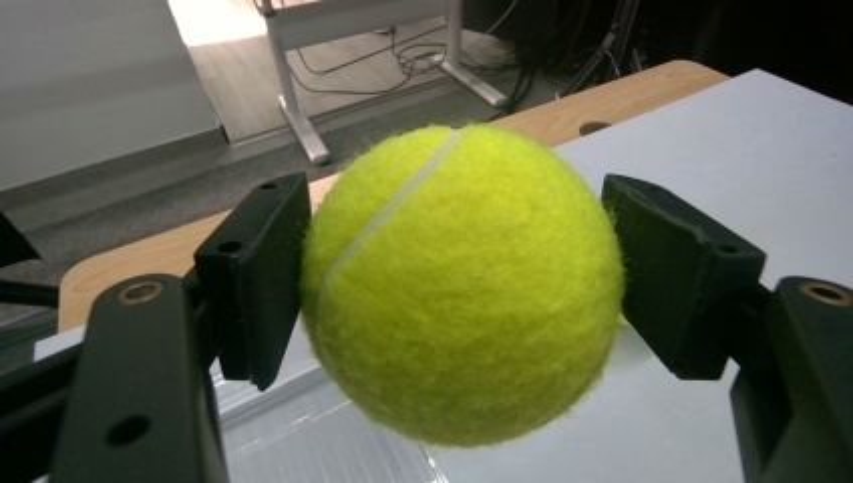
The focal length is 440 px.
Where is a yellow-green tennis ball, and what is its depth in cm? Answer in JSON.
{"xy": [463, 266], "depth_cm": 7.7}
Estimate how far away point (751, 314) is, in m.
0.076
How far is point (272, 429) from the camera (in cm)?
24.8
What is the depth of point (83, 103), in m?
1.400
